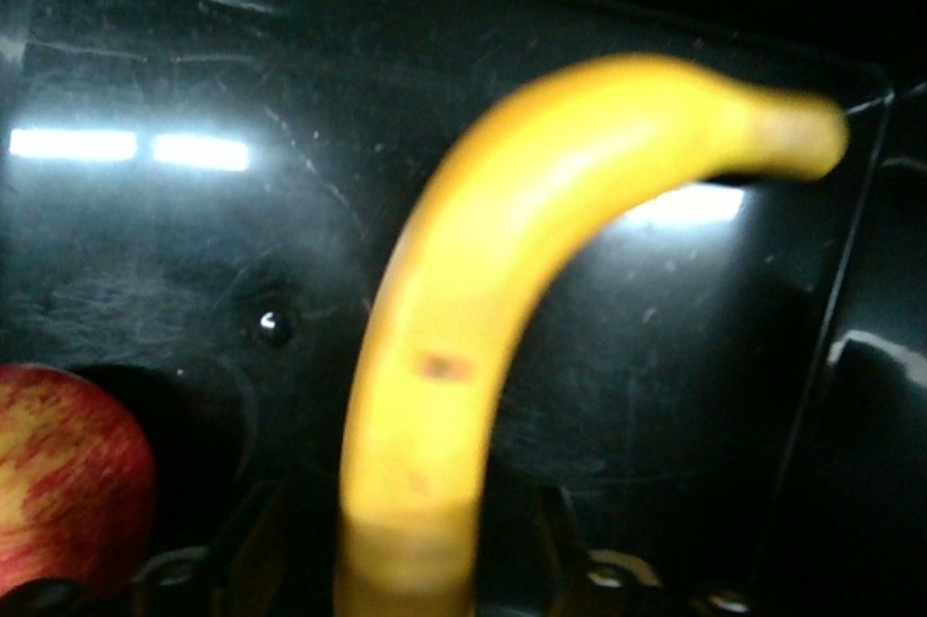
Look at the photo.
**Question:** Estimate the sideways and vertical offset of the yellow banana from the gripper's line of sight. Report lengths in centimetres.
**Answer:** Right: 4.4 cm; up: 9.9 cm

**Question:** Range to the apple (centimetres)?
**Answer:** 13.2 cm

**Question:** lateral delta fingertips to the apple
Report lengths in centimetres.
**Answer:** Left: 7.5 cm

**Question:** How far up or down in the gripper frame must the TCP shift to be aligned with the apple (centimetres)?
**Answer:** Up: 3.0 cm

